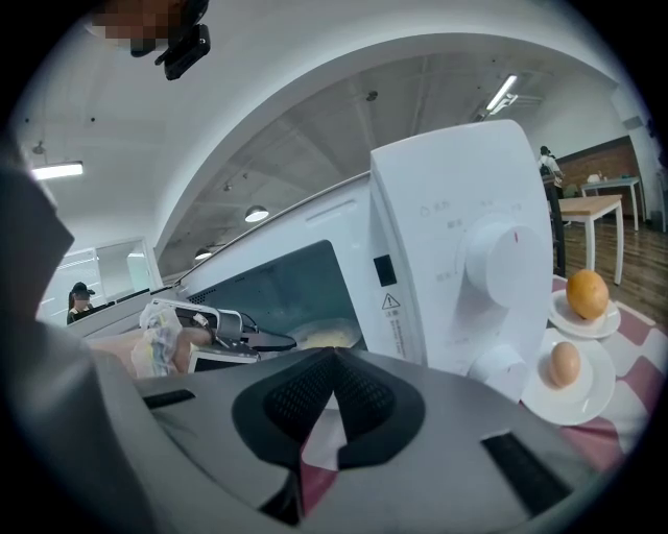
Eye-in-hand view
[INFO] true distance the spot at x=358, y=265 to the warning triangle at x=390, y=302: 3.7 cm
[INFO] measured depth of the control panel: 5.9 cm
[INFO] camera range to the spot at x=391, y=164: 6.4 cm
